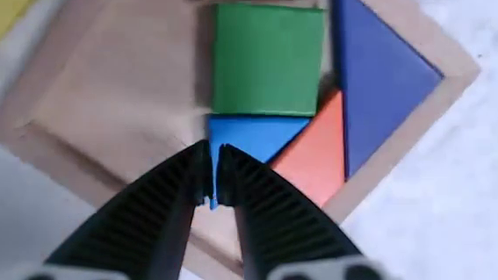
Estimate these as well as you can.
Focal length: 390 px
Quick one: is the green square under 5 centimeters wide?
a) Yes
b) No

a

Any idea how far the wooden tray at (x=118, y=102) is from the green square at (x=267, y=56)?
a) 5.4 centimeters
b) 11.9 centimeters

a

